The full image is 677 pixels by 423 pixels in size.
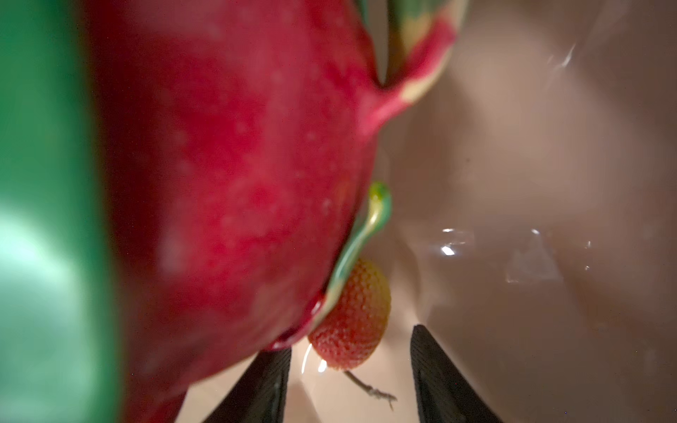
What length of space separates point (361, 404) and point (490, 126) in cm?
12.6

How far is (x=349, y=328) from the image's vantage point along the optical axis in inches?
3.28

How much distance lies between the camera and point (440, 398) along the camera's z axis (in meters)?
0.072

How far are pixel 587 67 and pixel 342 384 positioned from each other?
14.5 cm

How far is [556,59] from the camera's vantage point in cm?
5.9

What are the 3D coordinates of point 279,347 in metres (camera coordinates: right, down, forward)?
(-0.017, 0.034, 0.061)

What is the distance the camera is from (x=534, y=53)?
0.059 metres

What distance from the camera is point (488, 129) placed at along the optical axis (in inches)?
2.73

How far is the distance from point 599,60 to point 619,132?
17mm

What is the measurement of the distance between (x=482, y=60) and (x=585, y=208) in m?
0.048

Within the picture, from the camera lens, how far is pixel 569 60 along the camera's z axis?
0.189 ft

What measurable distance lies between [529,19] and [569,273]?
2.75 inches

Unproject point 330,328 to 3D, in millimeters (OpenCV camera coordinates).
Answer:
(-5, 40, 83)

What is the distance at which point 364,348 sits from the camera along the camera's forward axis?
0.281ft

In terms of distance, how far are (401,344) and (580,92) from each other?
4.16 inches

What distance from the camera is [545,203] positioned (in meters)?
0.071

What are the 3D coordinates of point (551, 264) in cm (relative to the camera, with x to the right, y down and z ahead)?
(6.7, 1.8, 7.7)

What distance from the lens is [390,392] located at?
0.110 meters
